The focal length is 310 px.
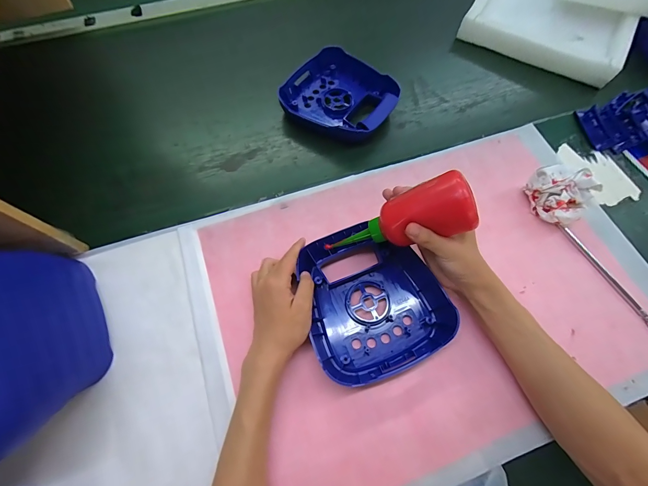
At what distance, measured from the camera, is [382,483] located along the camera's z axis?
1.055ft

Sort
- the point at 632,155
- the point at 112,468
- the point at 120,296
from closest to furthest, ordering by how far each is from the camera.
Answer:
1. the point at 112,468
2. the point at 120,296
3. the point at 632,155

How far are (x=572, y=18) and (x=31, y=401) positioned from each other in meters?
1.004

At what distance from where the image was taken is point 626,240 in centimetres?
44.3

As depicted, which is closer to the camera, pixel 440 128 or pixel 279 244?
pixel 279 244

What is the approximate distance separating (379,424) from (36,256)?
16.96 inches

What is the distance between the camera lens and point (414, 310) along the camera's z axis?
15.39 inches

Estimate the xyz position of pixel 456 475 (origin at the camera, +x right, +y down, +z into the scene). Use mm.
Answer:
(141, 247, 327)

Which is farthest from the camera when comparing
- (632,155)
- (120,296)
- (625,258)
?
(632,155)

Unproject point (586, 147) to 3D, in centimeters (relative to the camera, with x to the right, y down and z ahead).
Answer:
(43.8, -16.0, 51.3)

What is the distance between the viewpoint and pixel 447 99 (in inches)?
22.15

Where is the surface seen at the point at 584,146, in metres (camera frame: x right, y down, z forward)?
(0.435, -0.162, 0.513)

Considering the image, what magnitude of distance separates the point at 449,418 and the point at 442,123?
455mm

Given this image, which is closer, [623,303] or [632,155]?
[623,303]

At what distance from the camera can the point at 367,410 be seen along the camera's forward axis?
1.160ft

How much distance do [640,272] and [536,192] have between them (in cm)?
18.2

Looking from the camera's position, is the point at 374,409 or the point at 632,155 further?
the point at 632,155

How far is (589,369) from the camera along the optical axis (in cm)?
37.5

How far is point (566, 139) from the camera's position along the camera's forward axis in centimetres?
52.0

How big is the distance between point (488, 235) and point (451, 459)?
0.944 ft

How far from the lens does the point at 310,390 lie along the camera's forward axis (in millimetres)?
357

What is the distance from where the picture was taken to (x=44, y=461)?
13.21 inches

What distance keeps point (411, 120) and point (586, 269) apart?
35.1 centimetres
